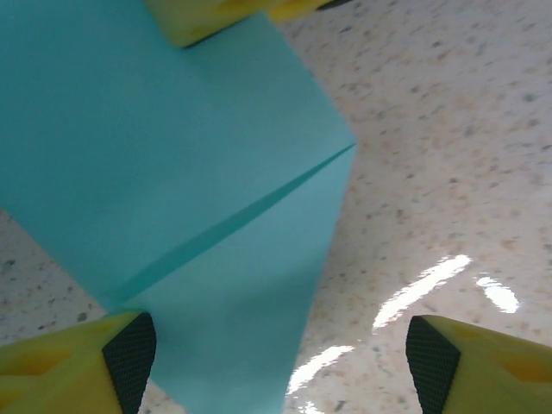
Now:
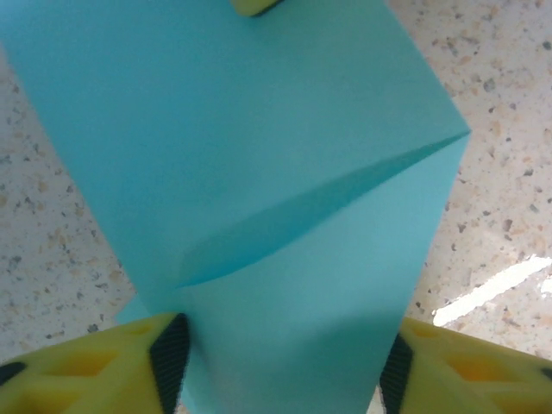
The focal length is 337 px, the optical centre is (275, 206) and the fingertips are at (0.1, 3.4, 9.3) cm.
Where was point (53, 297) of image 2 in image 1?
[45, 293]
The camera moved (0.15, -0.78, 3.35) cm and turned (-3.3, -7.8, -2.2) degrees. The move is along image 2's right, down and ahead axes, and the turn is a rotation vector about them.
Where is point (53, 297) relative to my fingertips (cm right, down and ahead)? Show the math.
In image 1: (45, 293)
Lens distortion: small
Corrected for the turn = (45, 293) rotated by (3.3, 7.8, 2.2) degrees = (107, 259)
Parallax in x = 107 - 53 = 54 px
Pixels from centre = 107 - 275 = -168 px
Depth = (focal length * move right - pixels from centre * move ahead) / parallax = (337 * 0.15 - (-168) * 3.35) / 54 = (50.55 - (-562.8)) / 54 = 613.35 / 54 = 11.4 cm
Right of the camera = (x - centre x) * depth / focal length = (53 - 275) * 11.4 / 337 = -7.5 cm
Down from the camera = (y - centre y) * depth / focal length = (297 - 206) * 11.4 / 337 = 3.1 cm
Offset = (right, down, depth) - fingertips = (-7.5, 3.1, 11.4) - (0.1, 3.4, 9.3) = (-7.6, -0.3, 2.1) cm
If I closed now, would that point be between the fingertips? no
